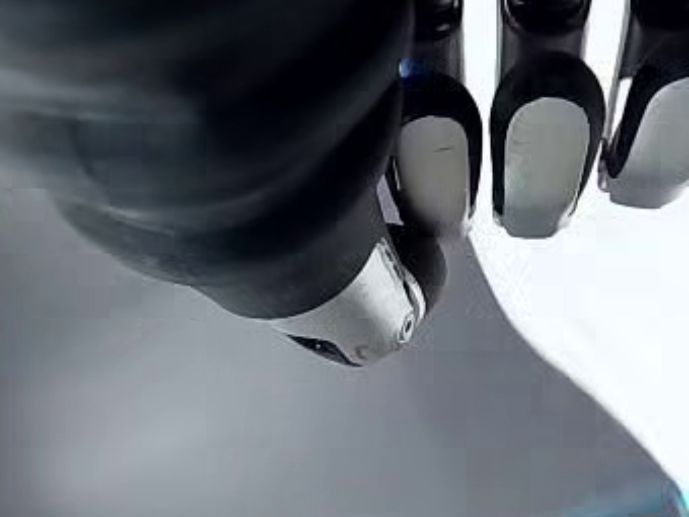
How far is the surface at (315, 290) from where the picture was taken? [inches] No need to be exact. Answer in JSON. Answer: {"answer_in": 3}
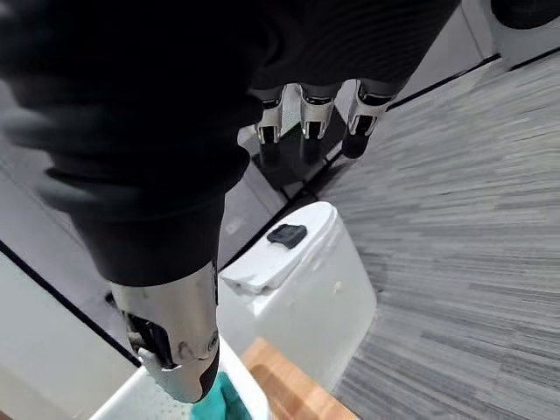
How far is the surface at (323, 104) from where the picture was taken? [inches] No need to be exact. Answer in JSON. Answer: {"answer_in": 6}
